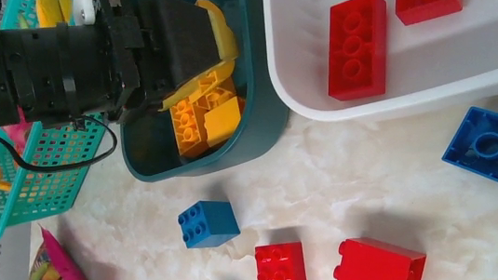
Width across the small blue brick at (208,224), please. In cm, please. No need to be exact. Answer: The small blue brick at (208,224): about 5 cm.
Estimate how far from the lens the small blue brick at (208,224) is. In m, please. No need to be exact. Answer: Looks like 0.30 m.
